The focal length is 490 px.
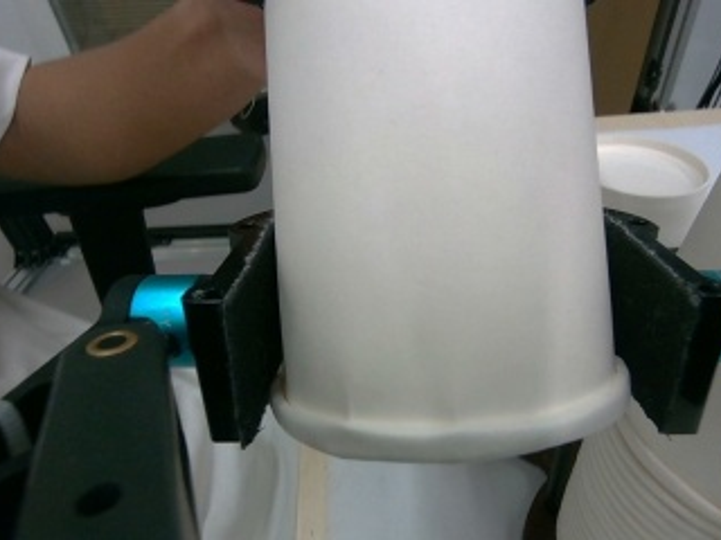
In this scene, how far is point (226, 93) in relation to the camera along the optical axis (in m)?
0.34

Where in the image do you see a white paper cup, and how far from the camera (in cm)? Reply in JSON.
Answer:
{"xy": [433, 214], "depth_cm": 7.4}

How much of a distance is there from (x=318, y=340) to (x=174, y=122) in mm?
321

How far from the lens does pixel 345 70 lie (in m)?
0.08

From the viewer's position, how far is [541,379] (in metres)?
0.08

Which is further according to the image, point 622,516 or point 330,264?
point 622,516

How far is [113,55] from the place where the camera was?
1.104ft

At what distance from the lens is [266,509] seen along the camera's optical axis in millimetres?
273

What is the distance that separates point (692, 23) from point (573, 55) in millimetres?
2078

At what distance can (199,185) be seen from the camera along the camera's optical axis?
39.5 cm

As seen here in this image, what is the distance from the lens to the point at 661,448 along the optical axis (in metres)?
0.12

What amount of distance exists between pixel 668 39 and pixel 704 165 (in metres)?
1.98

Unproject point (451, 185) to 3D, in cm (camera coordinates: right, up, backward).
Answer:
(1.4, 1.3, -7.4)

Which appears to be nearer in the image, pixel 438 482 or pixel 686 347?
pixel 686 347

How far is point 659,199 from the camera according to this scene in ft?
0.55

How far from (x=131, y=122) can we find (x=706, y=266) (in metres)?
0.36

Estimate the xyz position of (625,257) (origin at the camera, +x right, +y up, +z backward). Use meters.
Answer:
(0.049, 0.002, -0.088)

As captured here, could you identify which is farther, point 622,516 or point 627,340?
point 622,516
